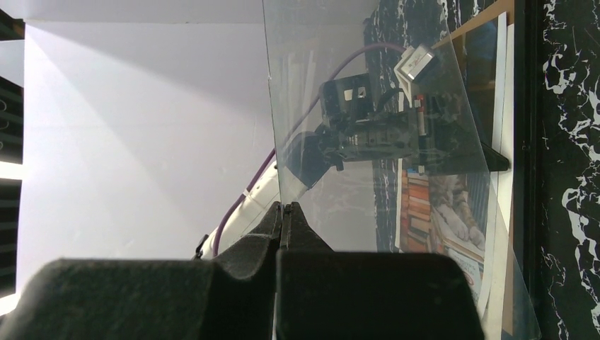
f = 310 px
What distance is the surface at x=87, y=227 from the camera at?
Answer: about 80.9cm
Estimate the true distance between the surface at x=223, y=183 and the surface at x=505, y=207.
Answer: about 66.2cm
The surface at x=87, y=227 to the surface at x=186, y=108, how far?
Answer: about 41.2cm
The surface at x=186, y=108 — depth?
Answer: about 85.3cm
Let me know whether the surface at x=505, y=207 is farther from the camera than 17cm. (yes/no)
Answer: yes
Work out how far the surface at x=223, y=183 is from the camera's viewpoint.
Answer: about 84.4cm
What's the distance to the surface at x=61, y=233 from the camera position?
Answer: about 80.3cm
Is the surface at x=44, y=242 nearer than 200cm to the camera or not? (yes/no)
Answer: yes
